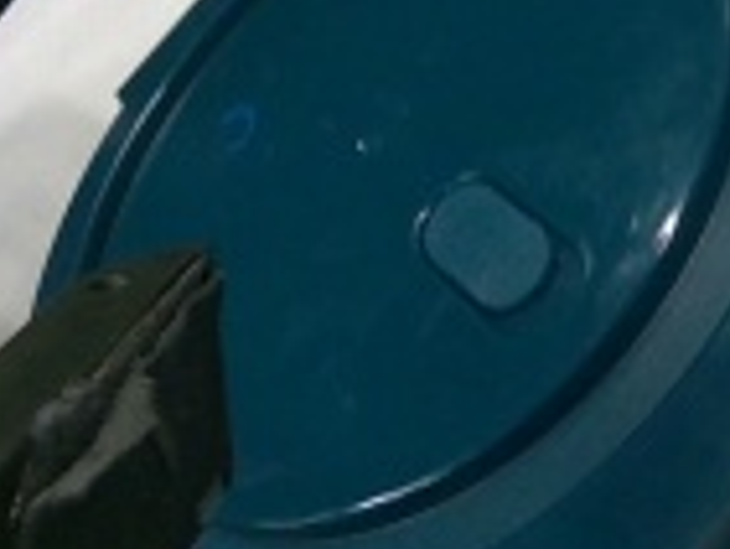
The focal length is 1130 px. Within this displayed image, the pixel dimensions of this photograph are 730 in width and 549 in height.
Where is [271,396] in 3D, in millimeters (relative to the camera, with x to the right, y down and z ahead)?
(-11, 15, 147)

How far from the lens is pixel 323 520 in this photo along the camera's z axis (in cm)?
13.1

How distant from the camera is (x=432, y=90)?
0.154m

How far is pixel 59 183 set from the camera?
1.166ft

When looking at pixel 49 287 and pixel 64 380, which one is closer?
pixel 64 380

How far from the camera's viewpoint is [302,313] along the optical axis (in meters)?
0.151

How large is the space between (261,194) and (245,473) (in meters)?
0.044

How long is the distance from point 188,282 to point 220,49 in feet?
0.365

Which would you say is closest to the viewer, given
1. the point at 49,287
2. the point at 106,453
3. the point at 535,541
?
the point at 106,453

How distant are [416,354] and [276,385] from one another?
0.075ft

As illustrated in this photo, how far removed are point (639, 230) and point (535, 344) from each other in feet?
0.055

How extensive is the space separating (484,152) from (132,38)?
9.93 inches

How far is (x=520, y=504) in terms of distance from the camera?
0.378 feet

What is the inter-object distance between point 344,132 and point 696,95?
0.186ft

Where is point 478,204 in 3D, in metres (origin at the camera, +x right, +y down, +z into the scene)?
(0.014, -0.008, 0.135)

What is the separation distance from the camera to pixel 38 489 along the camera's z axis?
0.229 ft

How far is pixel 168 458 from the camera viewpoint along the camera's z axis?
0.083 metres

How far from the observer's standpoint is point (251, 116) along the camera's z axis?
0.181 metres

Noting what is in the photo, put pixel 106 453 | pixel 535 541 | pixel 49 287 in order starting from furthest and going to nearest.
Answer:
pixel 49 287 > pixel 535 541 > pixel 106 453

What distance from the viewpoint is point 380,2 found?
0.563 ft

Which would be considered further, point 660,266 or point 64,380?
point 660,266

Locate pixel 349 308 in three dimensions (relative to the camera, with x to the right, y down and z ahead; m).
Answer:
(-0.001, 0.004, 0.145)
